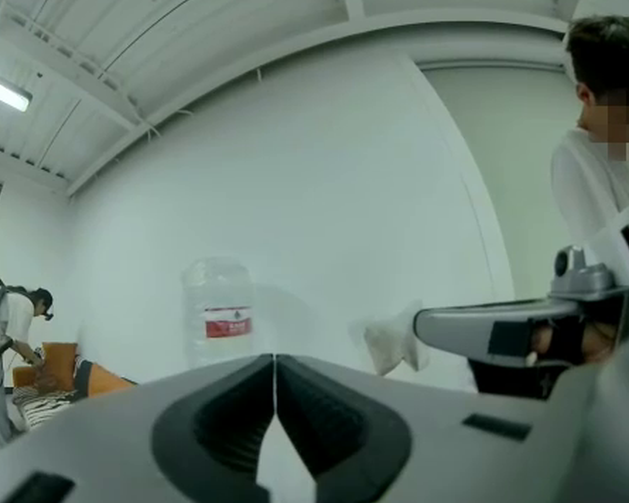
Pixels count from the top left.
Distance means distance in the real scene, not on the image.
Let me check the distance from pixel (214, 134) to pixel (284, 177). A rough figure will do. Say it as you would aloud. Seventy-two centimetres
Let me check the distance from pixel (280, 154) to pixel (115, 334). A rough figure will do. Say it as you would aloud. One hundred seventy-three centimetres
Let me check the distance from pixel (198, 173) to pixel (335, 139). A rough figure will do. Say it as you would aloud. Eighty-eight centimetres
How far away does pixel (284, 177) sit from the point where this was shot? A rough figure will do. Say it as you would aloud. One hundred two centimetres
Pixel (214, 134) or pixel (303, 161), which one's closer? Pixel (303, 161)
